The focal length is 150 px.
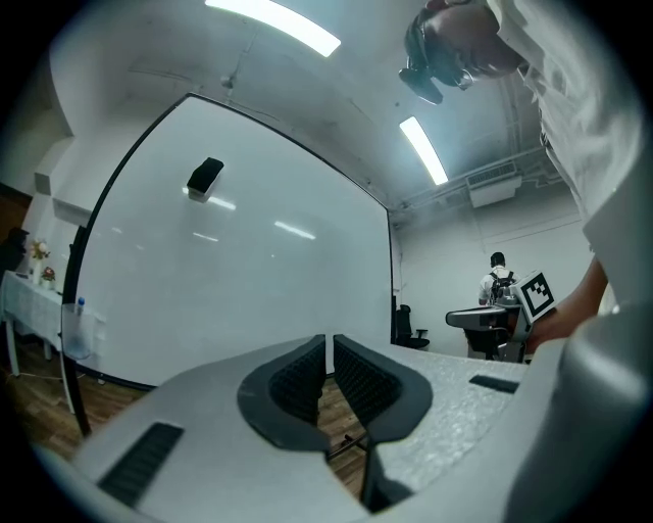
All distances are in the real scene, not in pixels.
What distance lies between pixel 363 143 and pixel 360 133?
7.29 inches

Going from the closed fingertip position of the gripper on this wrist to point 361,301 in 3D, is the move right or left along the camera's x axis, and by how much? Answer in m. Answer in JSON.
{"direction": "right", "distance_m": 0.141}

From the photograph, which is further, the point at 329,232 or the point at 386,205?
the point at 386,205

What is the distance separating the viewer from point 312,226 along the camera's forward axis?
56.3cm

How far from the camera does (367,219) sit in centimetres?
82.8

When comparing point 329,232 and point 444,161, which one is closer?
point 329,232

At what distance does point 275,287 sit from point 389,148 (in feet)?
9.06

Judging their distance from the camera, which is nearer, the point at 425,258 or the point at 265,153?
the point at 265,153

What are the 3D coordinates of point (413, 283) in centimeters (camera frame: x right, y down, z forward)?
(200.5, 55.8, 335.4)

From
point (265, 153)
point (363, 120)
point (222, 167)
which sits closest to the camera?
point (222, 167)

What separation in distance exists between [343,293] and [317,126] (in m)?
2.39

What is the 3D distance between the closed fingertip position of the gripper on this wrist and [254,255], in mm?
373

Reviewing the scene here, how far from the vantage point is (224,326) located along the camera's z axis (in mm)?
321

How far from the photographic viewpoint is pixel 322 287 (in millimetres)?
547

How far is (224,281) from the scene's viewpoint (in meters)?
0.34

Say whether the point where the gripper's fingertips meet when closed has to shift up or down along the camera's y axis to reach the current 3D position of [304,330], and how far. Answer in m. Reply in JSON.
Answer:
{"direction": "down", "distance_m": 0.174}

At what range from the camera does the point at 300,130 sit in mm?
1714

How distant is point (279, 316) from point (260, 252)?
0.19 m

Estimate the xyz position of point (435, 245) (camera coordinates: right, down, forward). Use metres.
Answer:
(2.438, -0.327, 3.124)

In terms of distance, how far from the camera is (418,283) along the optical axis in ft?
10.68

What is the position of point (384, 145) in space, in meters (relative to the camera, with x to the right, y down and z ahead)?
(0.882, -1.828, 2.053)

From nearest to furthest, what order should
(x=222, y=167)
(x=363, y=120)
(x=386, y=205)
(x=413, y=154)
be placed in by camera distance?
(x=222, y=167) < (x=363, y=120) < (x=413, y=154) < (x=386, y=205)

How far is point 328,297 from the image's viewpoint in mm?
555

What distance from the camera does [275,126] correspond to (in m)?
1.55

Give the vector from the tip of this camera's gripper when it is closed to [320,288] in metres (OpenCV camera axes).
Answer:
(-0.036, 0.049, 0.431)

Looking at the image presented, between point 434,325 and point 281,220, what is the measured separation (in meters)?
3.60

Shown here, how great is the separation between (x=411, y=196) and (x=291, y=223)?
299.7 cm
